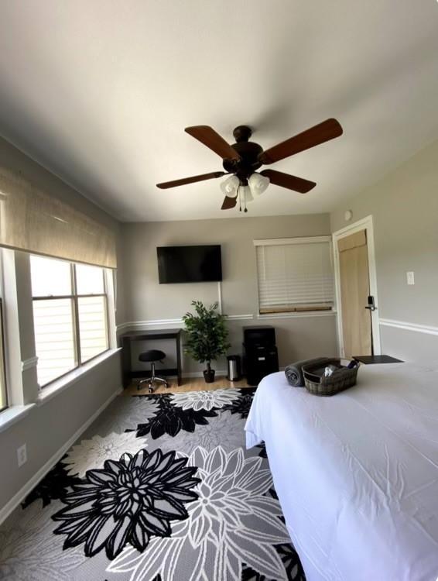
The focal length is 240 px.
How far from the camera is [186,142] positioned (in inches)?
73.3

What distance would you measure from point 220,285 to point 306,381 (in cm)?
253

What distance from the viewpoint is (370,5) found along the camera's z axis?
1.02m

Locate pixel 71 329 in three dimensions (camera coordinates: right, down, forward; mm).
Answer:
(-1506, 399, 2459)

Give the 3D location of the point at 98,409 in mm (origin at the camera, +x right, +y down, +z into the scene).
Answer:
(-1360, 1342, 2721)

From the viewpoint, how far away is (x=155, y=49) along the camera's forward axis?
1.17m

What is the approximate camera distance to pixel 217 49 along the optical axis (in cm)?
117

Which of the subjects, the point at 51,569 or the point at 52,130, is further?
the point at 52,130

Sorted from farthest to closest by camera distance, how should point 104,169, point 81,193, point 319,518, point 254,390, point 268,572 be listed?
point 254,390 > point 81,193 > point 104,169 > point 268,572 > point 319,518

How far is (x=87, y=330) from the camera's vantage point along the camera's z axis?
2.78m

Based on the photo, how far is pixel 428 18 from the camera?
1076mm

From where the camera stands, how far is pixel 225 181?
178 cm

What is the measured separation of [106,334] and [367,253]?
3521mm

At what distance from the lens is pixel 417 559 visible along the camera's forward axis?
571 millimetres

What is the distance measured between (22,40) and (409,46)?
1.85 meters

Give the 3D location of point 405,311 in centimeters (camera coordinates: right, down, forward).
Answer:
(189, 21, 244)

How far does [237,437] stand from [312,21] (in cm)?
275

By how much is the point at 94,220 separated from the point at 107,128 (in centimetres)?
130

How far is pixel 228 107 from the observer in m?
1.53

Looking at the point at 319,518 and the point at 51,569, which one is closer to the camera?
the point at 319,518

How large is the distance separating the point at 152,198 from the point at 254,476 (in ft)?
9.53

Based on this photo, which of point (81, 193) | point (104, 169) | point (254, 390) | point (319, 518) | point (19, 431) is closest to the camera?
point (319, 518)
